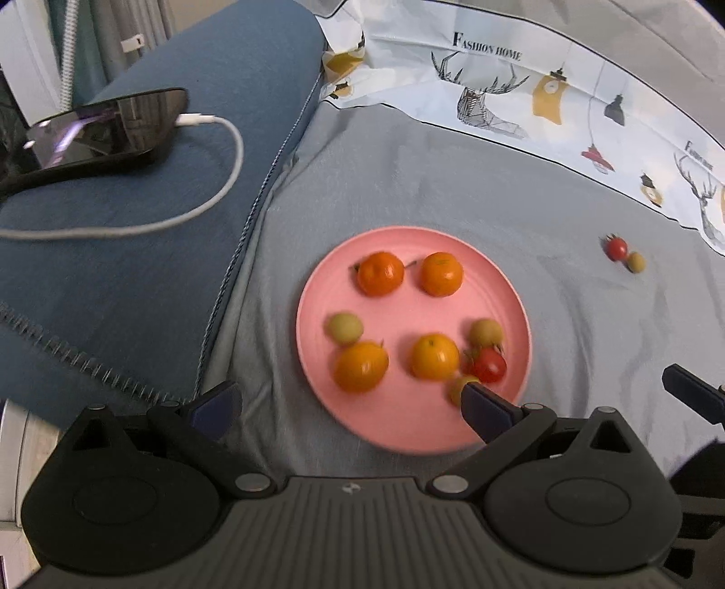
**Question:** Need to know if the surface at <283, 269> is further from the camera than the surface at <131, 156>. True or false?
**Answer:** True

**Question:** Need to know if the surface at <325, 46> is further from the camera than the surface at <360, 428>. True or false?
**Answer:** True

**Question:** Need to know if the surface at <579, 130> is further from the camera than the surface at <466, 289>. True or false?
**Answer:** True

